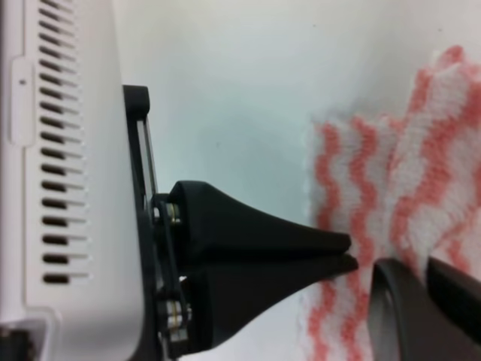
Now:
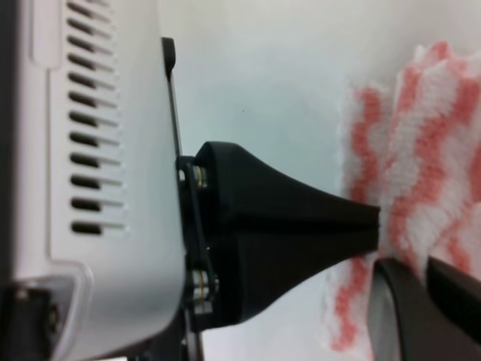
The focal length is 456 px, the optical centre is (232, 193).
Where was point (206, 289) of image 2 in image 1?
[179, 317]
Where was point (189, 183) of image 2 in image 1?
[163, 220]
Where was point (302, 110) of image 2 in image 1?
[271, 144]
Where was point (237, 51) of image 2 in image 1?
[210, 90]
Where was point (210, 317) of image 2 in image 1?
[185, 343]
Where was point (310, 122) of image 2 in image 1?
[278, 155]
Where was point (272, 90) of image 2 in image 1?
[243, 126]
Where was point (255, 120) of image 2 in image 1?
[229, 154]
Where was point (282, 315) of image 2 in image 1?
[260, 337]
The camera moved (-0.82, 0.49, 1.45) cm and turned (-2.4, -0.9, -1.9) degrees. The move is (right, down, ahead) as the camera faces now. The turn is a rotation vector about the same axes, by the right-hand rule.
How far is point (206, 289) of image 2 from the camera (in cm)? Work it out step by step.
In image 1: (179, 317)
Lens distortion: small
Corrected for the turn = (179, 317) rotated by (2.4, 0.9, 1.9) degrees = (183, 295)
Disparity in x = 183 - 206 = -23 px
Pixels from centre = 183 - 232 = -49 px
Depth = (focal length * move right - pixels from centre * move ahead) / disparity = (456 * (-0.82) - (-49) * 1.45) / (-23) = (-373.92 - (-71.05)) / (-23) = -302.87 / (-23) = 13.2 cm
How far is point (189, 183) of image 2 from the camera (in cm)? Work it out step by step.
In image 1: (163, 220)
Lens distortion: small
Corrected for the turn = (163, 220) rotated by (2.4, 0.9, 1.9) degrees = (170, 199)
Disparity in x = 170 - 189 = -19 px
Pixels from centre = 170 - 232 = -62 px
Depth = (focal length * move right - pixels from centre * move ahead) / disparity = (456 * (-0.82) - (-62) * 1.45) / (-19) = (-373.92 - (-89.9)) / (-19) = -284.02 / (-19) = 14.9 cm
